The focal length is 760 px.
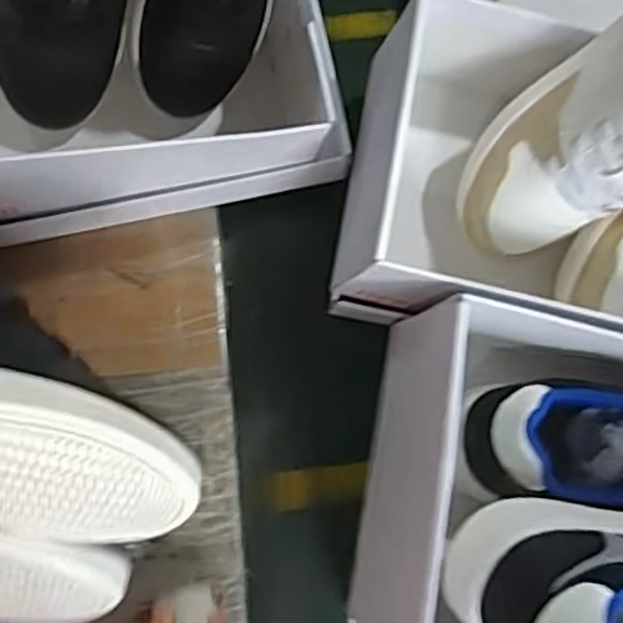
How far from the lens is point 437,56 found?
51.0 centimetres

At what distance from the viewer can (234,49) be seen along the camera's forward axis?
475mm

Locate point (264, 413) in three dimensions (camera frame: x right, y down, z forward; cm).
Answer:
(-3.5, 6.8, 56.3)

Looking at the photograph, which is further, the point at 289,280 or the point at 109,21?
the point at 289,280

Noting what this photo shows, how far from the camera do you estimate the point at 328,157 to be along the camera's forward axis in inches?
20.15

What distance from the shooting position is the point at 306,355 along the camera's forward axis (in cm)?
57.6

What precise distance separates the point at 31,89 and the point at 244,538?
0.33 meters

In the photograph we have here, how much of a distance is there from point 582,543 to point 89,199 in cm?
35.0

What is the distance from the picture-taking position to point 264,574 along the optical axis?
530 mm

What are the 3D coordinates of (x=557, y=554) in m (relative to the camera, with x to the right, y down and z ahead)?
(0.120, 0.114, 0.400)

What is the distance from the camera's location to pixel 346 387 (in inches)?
22.57

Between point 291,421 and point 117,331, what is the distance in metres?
0.14

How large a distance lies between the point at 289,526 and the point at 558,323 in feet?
0.77

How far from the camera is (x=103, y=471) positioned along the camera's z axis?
1.127 feet

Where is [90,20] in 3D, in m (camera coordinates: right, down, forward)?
(-0.133, -0.176, 0.432)

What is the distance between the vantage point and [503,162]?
0.48m

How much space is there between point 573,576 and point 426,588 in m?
0.07

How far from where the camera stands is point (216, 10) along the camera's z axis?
45.1 centimetres

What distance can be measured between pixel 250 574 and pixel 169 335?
0.16 meters
